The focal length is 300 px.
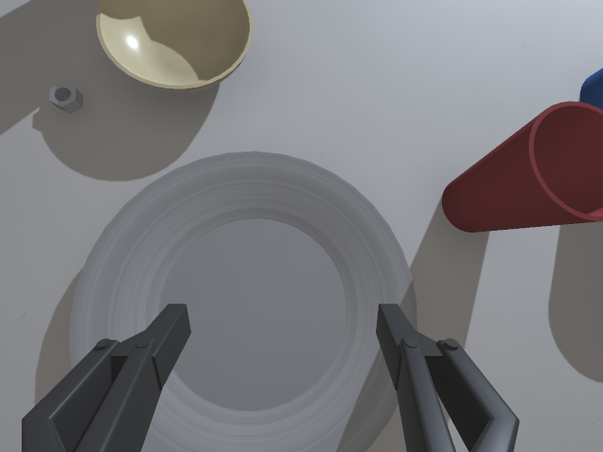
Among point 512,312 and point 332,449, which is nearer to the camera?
point 332,449

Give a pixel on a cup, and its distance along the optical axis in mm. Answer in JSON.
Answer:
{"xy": [517, 180], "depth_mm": 179}

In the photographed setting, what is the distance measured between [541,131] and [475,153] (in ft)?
0.269

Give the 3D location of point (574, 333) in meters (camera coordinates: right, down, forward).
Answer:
(0.242, 0.096, 0.263)

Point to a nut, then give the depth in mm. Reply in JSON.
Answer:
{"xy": [65, 91], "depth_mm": 244}

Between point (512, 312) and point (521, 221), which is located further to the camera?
point (512, 312)

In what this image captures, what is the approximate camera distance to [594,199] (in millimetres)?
193

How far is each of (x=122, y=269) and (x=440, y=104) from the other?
317 mm

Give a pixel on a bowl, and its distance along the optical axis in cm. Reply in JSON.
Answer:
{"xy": [175, 40], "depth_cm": 26.6}

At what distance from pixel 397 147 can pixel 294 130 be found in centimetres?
9.7

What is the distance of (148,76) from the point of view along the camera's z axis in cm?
24.6

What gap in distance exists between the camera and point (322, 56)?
0.285m

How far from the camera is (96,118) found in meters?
0.248

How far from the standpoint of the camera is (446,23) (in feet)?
1.022

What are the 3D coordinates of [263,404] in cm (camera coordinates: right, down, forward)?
(-2.8, 13.2, 21.8)

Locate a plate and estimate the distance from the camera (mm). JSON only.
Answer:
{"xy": [253, 303], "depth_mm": 231}

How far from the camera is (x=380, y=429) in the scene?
0.212m

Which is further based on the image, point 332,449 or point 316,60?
point 316,60

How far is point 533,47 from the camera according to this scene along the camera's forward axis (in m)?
0.320

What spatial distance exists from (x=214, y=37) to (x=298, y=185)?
0.529 feet

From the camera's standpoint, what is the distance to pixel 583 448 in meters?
0.244
